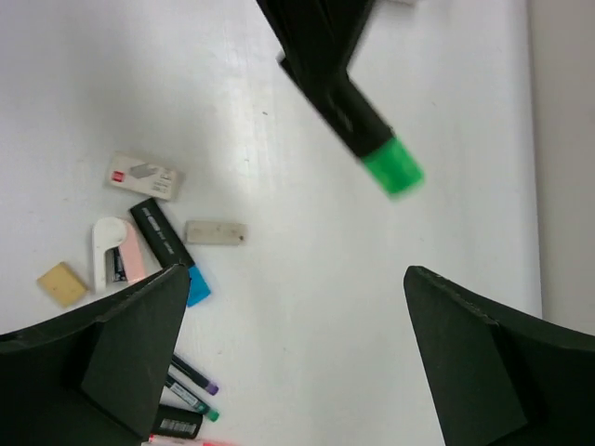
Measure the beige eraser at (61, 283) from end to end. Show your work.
Physical size ~ 3.3 cm
Edge pixels: (49, 270), (76, 300)
Apparent size = sqrt((76 - 49)**2 + (300 - 270)**2) = 40 px
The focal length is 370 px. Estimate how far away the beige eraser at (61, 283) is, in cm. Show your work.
Distance from the camera = focal length * physical size / apparent size = 370 * 3.3 / 40 = 30.5 cm
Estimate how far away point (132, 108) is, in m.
0.325
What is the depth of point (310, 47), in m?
0.170
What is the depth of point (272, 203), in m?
0.376
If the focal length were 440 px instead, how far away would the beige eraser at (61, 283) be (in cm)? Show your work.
Distance from the camera = focal length * physical size / apparent size = 440 * 3.3 / 40 = 36.3 cm
